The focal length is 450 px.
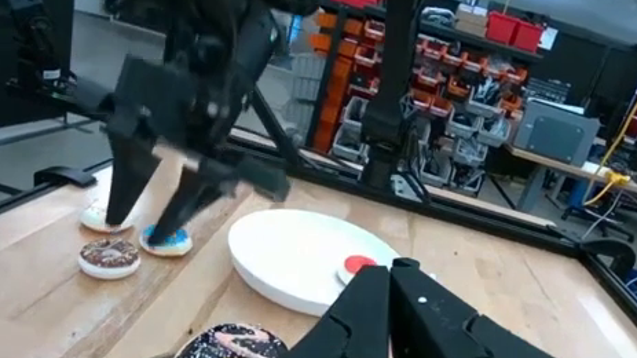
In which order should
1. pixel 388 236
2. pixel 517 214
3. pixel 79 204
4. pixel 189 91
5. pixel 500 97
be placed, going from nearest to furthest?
pixel 189 91, pixel 79 204, pixel 388 236, pixel 517 214, pixel 500 97

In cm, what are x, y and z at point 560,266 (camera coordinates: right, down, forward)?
(36.7, 13.2, 64.5)

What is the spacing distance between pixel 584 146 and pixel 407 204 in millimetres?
1721

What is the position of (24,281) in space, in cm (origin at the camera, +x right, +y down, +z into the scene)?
(-22.8, 8.0, 35.2)

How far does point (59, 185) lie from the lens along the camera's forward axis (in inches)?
20.23

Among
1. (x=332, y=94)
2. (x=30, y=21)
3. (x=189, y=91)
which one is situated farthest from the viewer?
(x=332, y=94)

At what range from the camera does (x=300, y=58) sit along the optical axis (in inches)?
98.75

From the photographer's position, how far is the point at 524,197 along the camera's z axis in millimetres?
2430

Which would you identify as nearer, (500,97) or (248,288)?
(248,288)

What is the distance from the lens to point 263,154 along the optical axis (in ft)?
2.430

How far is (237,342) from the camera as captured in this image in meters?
0.276

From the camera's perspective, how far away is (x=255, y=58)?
13.34 inches

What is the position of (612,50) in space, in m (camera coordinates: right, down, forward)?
(2.360, -1.033, 3.458)

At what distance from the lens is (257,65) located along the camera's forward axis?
1.134 feet

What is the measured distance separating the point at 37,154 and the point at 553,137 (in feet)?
8.700

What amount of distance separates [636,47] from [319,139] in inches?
119.38

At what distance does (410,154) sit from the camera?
74.0cm

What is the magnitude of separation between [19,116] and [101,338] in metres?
2.827

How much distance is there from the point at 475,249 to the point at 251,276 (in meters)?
0.365

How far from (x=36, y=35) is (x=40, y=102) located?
0.115m

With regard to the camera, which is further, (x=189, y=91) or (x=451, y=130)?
(x=451, y=130)

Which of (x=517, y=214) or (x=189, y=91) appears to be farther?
(x=517, y=214)

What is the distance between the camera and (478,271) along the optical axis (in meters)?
0.563
